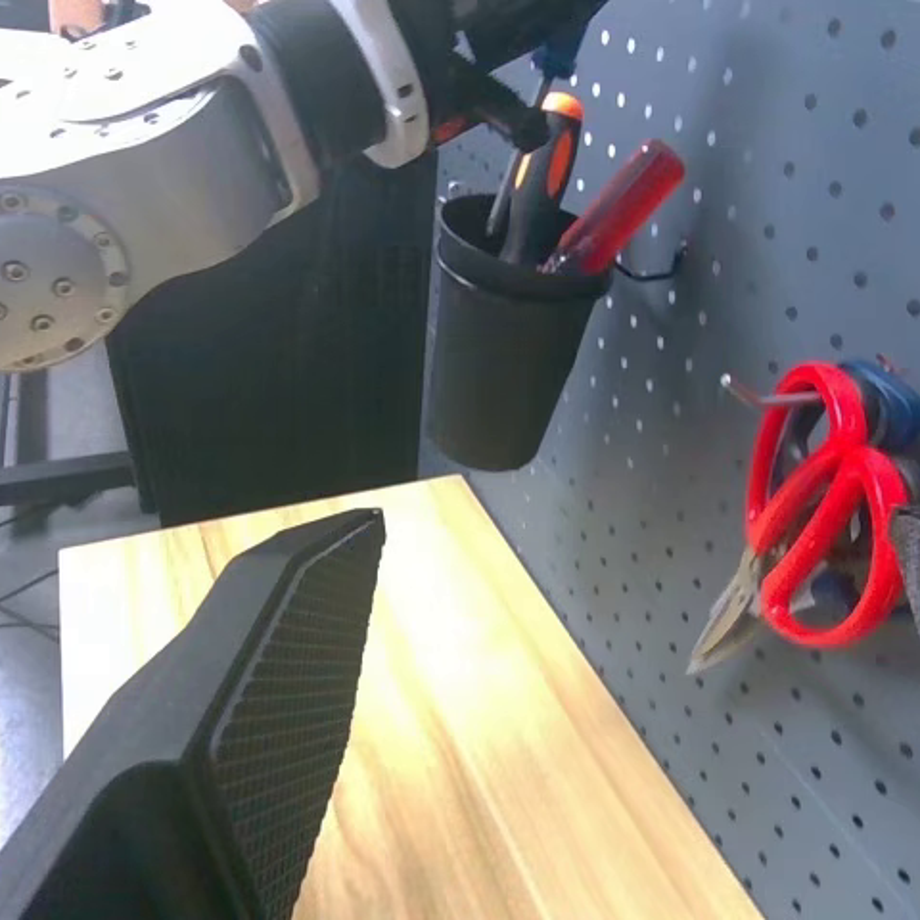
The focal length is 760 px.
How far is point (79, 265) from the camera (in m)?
0.196
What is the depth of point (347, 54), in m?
0.206
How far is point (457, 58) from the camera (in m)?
0.231
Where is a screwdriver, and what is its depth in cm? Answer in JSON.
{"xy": [541, 181], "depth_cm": 32.7}
